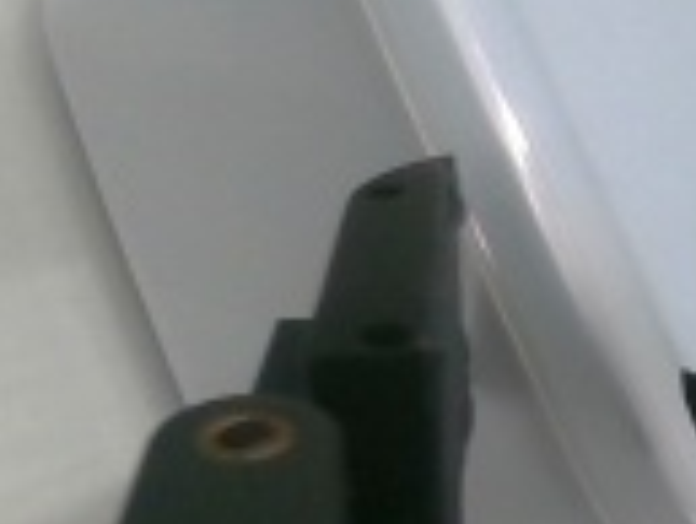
The surface at 450,62 sits 7.2 in from the camera.
The camera depth at the surface at 585,359 is 6.9 in.
In this image, the depth of the surface at 585,234 is roughly 7.0 in.
The surface at 434,40 appears at a camera distance of 7.3 in.
The camera sees the surface at 596,267 at a depth of 6.9 in.
In this image, the depth of the surface at 493,72 is roughly 7.1 in.
The range from the camera to the surface at 558,229 is 6.9 in.
